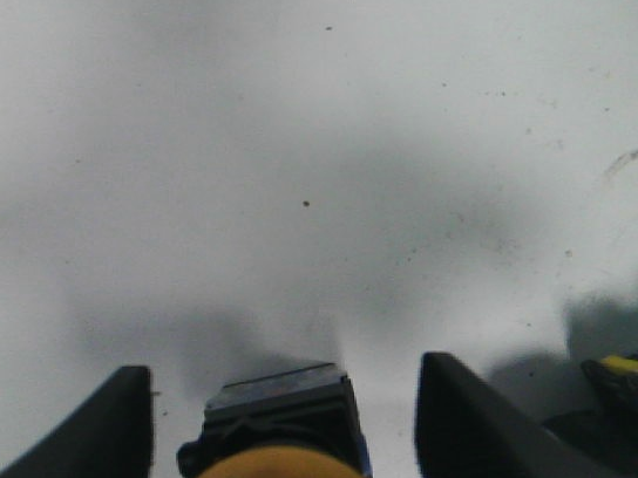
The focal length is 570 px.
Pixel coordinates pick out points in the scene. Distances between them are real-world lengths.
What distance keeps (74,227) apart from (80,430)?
8.9 cm

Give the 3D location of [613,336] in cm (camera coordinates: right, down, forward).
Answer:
(8.2, 2.7, 16.5)

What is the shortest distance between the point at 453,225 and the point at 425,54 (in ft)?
0.160

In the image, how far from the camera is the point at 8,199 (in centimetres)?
15.6

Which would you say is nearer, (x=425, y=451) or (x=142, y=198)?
(x=425, y=451)

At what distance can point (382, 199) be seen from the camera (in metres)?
0.163

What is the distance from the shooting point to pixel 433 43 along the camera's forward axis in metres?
0.160

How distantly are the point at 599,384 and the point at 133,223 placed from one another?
0.131 meters

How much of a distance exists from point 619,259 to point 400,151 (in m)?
0.068

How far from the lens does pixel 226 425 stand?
128 millimetres

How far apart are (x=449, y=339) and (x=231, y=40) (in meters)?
0.104

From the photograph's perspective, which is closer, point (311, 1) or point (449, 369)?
point (449, 369)

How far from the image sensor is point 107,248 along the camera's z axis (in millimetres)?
157

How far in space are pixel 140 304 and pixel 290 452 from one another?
7.8 cm

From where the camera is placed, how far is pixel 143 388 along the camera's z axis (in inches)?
3.94

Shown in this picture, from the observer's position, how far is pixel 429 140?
0.162 m

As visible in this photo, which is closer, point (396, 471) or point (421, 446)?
point (421, 446)

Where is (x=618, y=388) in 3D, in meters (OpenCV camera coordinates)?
(0.074, 0.037, 0.148)

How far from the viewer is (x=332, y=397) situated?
132mm

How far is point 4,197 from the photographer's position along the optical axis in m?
0.155

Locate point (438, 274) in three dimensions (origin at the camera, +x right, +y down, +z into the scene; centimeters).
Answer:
(3.4, 1.0, 16.4)
